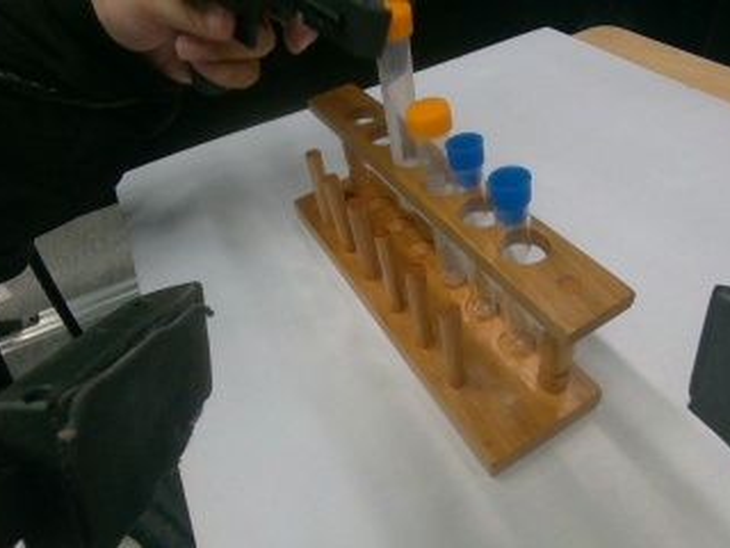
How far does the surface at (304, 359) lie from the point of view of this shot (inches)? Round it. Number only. 12
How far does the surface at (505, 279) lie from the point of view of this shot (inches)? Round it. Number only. 8
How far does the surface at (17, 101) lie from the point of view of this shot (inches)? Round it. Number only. 12
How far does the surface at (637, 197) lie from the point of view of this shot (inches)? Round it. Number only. 14
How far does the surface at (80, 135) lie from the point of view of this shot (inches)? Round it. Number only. 13
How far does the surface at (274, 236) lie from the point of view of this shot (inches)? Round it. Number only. 15
